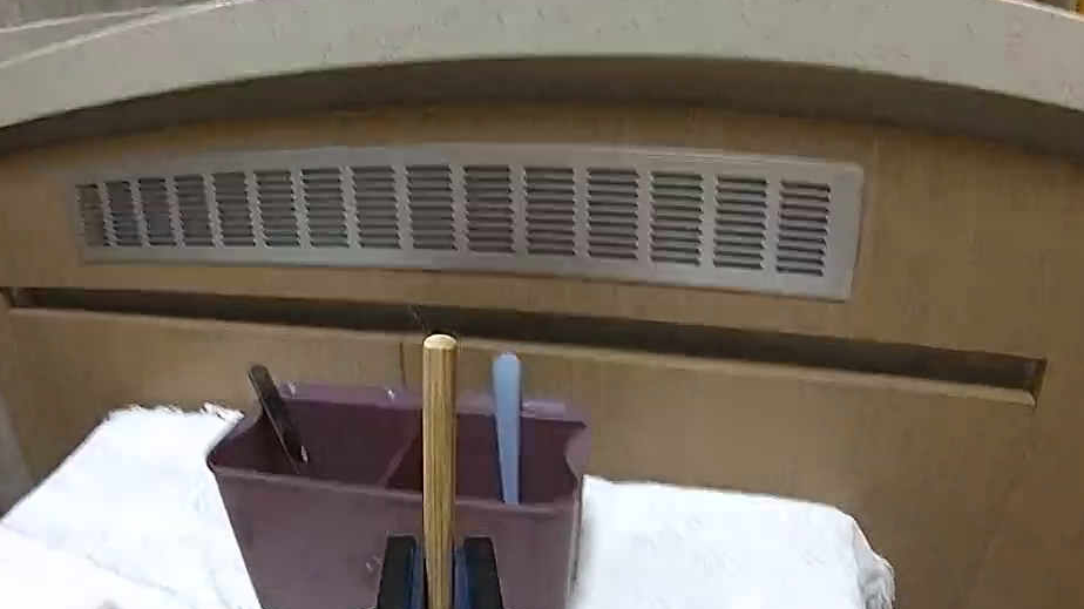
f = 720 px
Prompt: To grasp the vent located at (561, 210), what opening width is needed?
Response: Around 0.079 metres across.

